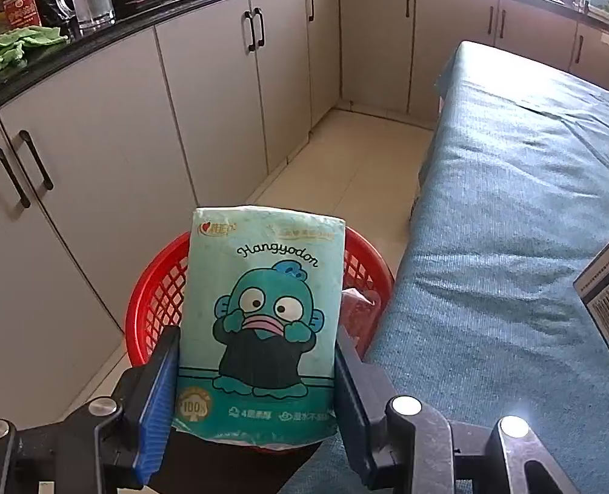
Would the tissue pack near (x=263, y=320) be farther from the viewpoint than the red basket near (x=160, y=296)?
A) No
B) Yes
A
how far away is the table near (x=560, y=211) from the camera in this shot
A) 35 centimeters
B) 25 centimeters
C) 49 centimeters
B
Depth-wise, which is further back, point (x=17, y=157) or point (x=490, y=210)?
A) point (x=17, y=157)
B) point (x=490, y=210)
A
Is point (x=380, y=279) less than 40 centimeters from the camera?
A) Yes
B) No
A
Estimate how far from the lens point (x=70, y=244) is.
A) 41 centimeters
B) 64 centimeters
B
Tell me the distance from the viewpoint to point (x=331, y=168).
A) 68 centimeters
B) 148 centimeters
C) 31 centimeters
B
